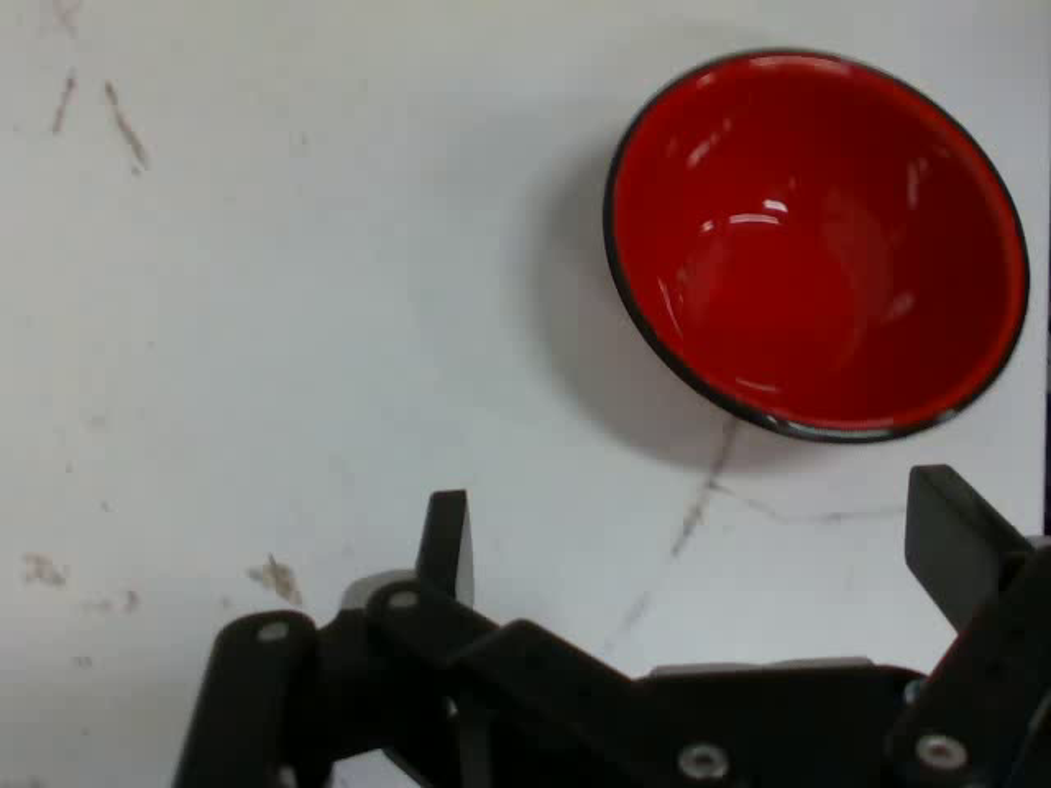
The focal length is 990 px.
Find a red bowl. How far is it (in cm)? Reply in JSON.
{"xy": [820, 245], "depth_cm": 41.1}
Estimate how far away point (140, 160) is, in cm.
40.6
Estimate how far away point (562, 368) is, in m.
0.40
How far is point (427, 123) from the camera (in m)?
0.43
